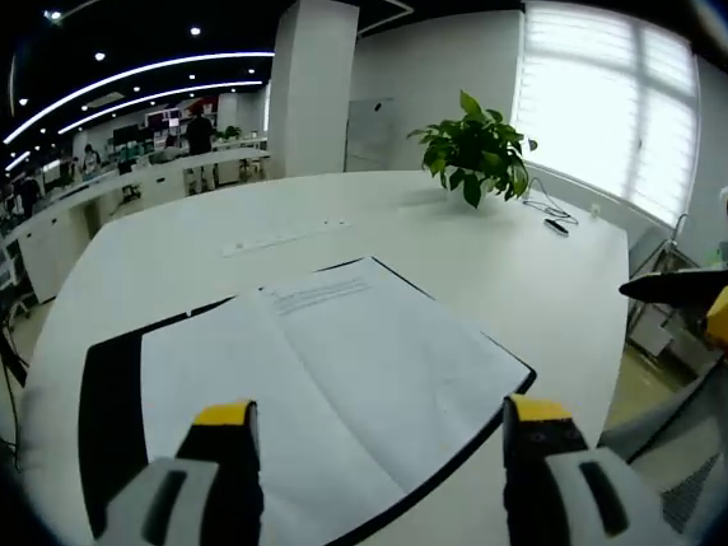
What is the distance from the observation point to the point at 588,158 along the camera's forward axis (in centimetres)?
144.6

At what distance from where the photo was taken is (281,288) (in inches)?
13.73

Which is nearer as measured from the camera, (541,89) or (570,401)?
(570,401)

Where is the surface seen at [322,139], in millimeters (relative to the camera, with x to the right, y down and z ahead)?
(-471, -1466, 2667)

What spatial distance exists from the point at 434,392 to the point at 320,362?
111 mm

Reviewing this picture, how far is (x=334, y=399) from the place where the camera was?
0.694 ft

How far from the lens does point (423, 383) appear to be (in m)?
0.23

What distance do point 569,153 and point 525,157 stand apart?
0.44m

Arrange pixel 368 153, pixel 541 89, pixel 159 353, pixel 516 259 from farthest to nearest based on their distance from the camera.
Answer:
pixel 368 153 > pixel 541 89 > pixel 516 259 > pixel 159 353

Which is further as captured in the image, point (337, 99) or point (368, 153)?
point (368, 153)

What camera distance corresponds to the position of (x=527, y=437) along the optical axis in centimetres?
6.5

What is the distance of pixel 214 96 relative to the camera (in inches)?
194.26

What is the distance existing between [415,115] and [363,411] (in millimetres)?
3255

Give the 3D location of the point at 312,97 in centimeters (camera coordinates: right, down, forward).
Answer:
(-56.3, -182.5, 232.4)

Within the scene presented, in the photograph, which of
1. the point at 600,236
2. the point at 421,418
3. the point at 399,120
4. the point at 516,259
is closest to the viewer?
the point at 421,418

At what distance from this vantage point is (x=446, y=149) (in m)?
0.73

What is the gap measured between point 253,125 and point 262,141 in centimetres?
227.6

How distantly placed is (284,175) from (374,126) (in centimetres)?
135.5

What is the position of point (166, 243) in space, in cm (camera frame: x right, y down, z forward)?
(-44.7, -6.8, 48.0)

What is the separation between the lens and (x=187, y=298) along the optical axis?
1.076ft

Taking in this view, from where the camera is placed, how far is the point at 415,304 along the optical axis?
0.33 m

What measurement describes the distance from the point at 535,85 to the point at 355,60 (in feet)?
9.40

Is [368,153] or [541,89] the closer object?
[541,89]
